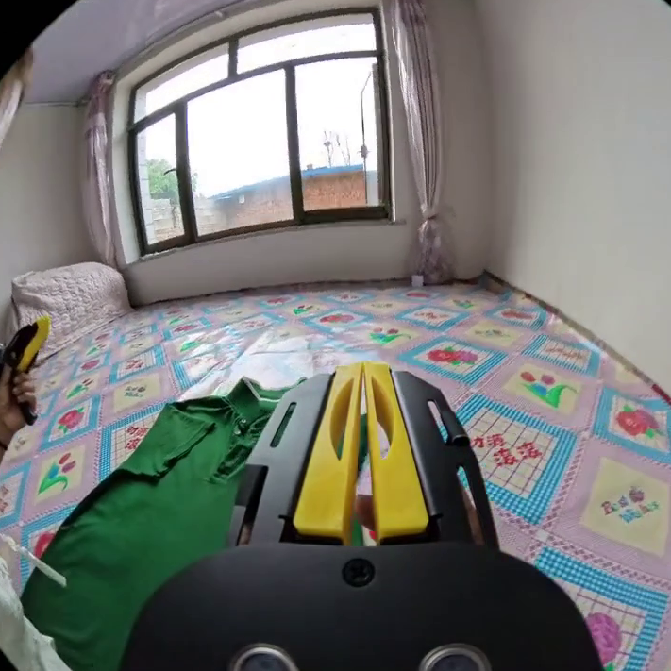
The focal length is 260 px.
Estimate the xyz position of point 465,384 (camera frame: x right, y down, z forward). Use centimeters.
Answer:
(38.8, 14.1, 71.8)

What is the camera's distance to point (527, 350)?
0.87 meters

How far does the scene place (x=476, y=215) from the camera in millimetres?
1793

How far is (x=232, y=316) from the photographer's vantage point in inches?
58.88

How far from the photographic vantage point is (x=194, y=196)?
2.09 meters

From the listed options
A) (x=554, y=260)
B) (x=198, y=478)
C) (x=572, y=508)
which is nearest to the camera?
(x=572, y=508)

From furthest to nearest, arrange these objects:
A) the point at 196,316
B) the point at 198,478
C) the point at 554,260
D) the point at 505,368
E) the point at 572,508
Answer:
the point at 196,316 > the point at 554,260 > the point at 505,368 > the point at 198,478 > the point at 572,508

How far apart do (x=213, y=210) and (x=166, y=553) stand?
2467mm

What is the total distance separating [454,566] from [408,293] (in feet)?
5.70

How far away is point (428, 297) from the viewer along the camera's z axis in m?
1.59

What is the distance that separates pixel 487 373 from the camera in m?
0.76

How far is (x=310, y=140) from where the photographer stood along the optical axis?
73.71 inches

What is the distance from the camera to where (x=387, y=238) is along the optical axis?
1.92 m

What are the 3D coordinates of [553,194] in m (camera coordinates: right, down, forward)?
(1.151, -0.828, 1.032)

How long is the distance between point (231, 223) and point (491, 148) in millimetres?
2198

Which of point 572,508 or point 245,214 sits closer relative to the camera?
point 572,508

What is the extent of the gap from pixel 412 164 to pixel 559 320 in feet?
4.90

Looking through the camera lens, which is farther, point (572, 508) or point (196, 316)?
point (196, 316)

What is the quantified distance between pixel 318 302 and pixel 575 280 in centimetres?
144.1

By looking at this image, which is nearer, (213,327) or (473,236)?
(213,327)

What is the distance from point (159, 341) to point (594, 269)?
2.17 metres

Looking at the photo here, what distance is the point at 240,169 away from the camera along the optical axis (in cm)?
197.7

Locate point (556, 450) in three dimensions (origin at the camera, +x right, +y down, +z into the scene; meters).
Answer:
(0.504, 0.252, 0.428)
